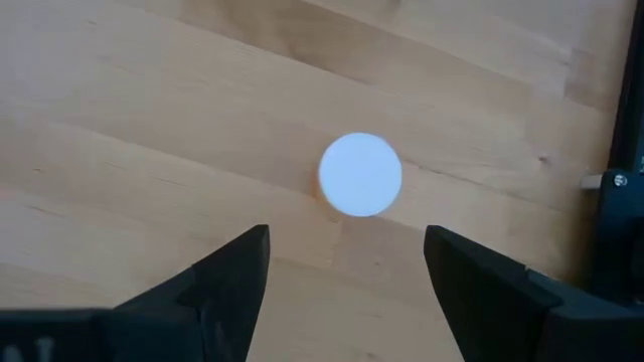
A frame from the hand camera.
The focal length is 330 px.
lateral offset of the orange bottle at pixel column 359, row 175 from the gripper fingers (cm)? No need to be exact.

1 centimeter right

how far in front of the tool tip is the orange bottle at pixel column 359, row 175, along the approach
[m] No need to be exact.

0.07 meters

